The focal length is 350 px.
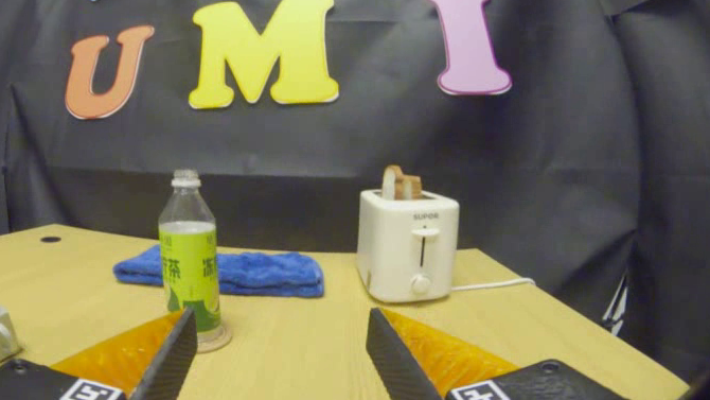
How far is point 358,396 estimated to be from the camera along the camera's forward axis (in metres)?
0.27

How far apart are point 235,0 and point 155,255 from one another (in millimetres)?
707

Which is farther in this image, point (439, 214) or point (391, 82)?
point (391, 82)

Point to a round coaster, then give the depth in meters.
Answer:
(216,338), 0.337 meters

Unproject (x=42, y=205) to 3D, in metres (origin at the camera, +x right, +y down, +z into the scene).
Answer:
(-0.967, 0.053, 0.735)

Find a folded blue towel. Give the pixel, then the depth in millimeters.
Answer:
[240,272], 514 millimeters

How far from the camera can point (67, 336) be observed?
0.848 feet

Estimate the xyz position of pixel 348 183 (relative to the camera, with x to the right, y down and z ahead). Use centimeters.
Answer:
(-1.3, -3.9, 69.5)

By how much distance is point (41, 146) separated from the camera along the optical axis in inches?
27.81

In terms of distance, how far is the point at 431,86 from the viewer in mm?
660

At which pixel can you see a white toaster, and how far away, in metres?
(406, 243), 0.457 metres

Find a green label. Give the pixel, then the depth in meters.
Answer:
(191, 265), 0.291 meters

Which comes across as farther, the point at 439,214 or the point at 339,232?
the point at 339,232

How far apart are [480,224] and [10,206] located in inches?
57.74

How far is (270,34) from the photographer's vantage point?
673mm

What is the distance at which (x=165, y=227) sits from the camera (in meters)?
0.28

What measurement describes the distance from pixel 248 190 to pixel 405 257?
400mm

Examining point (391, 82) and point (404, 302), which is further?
point (391, 82)

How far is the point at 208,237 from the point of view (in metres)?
0.30

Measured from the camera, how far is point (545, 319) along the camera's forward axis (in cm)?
39.2

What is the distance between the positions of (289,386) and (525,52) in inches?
31.81
